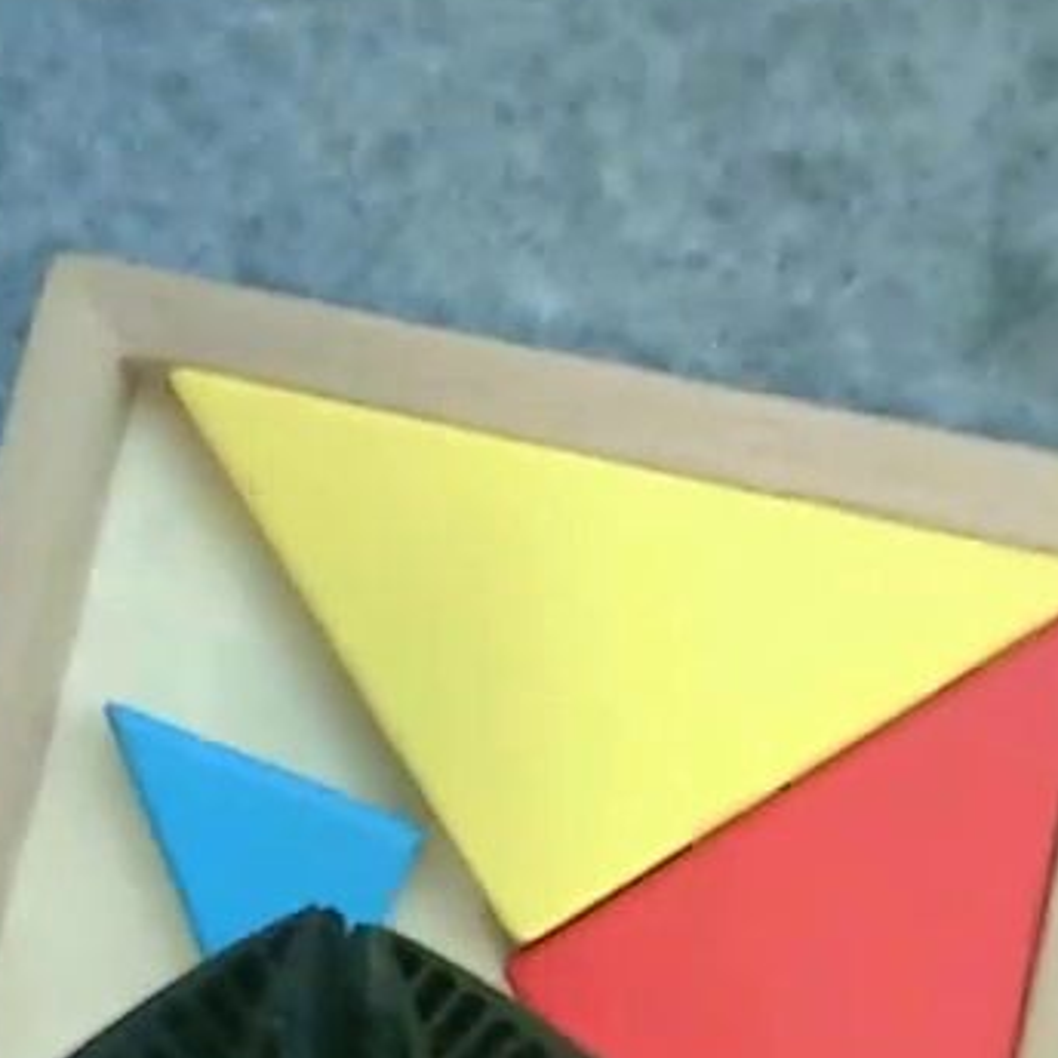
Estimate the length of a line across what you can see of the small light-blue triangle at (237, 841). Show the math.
Real size ≈ 2.0 cm
Edges: (197, 943), (269, 763)
Apparent size = √((269 − 197)² + (943 − 763)²) = 194 px
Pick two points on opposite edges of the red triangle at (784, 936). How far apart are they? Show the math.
Real size ≈ 4.1 cm
Edges: (608, 901), (1030, 986)
Apparent size = √((1030 − 608)² + (986 − 901)²) = 430 px
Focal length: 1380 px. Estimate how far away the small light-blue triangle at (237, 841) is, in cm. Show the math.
Distance = focal length × real size ÷ apparent size = 1380 × 2.0 ÷ 194 = 14.2 cm
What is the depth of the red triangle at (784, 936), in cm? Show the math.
Distance = focal length × real size ÷ apparent size = 1380 × 4.1 ÷ 430 = 13.2 cm
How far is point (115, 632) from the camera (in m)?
0.15
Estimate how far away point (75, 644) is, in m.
0.15
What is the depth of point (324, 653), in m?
0.15
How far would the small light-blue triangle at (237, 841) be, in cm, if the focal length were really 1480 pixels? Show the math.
Distance = focal length × real size ÷ apparent size = 1480 × 2.0 ÷ 194 = 15.3 cm
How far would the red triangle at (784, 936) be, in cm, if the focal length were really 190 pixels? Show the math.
Distance = focal length × real size ÷ apparent size = 190 × 4.1 ÷ 430 = 1.8 cm
